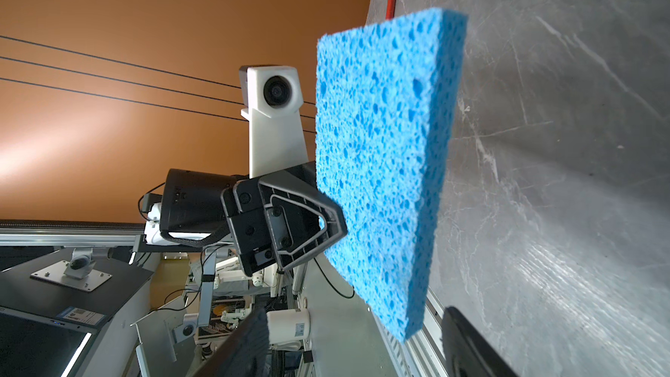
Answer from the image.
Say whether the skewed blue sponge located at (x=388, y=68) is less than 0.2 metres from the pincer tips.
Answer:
yes
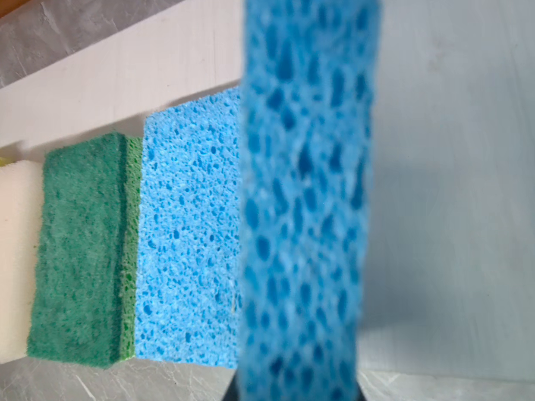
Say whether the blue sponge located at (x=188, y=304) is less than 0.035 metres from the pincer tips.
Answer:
no
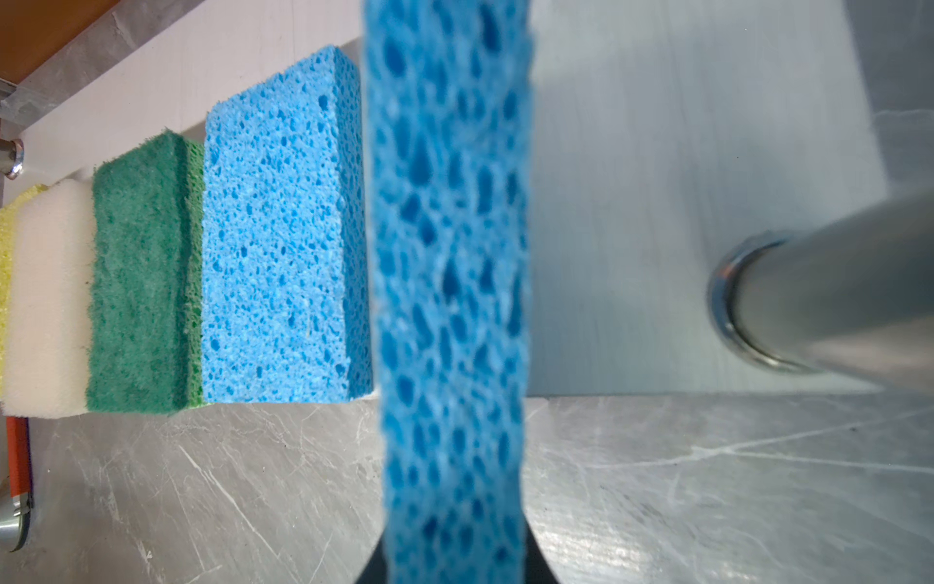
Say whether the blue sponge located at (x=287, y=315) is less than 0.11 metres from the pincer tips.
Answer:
yes
